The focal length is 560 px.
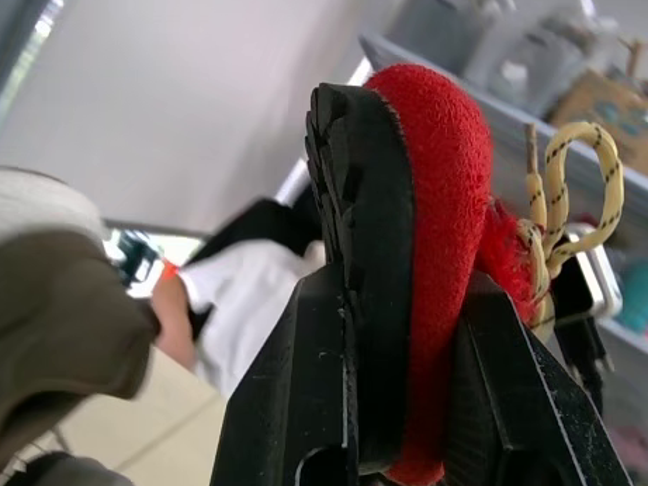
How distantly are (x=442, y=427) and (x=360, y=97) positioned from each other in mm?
52

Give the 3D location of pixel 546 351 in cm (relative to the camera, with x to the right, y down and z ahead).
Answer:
(2.8, 1.4, 7.0)

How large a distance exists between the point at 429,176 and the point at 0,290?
192mm

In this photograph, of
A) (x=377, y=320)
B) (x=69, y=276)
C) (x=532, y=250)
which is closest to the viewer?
(x=377, y=320)

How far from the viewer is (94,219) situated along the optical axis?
25.2cm

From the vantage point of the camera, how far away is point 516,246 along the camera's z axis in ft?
0.346

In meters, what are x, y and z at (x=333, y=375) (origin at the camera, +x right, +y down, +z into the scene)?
(0.001, 0.015, 0.064)

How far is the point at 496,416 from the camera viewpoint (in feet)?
0.200

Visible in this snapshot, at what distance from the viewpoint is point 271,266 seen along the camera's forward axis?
4.349 ft

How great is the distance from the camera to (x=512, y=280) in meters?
0.099

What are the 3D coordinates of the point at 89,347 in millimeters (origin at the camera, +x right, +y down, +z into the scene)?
(-86, 39, 205)

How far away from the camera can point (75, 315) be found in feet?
0.684

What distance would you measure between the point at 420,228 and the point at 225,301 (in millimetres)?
1212

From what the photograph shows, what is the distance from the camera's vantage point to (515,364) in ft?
0.219

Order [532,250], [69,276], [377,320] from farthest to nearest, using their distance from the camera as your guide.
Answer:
[69,276] > [532,250] > [377,320]

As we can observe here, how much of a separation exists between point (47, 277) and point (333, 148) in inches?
6.43

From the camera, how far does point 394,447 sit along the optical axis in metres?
0.078

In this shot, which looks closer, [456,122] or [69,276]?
[456,122]

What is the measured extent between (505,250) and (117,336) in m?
0.161

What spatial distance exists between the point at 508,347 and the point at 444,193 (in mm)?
22

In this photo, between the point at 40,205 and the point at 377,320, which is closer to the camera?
the point at 377,320

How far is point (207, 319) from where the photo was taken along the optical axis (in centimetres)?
125.6
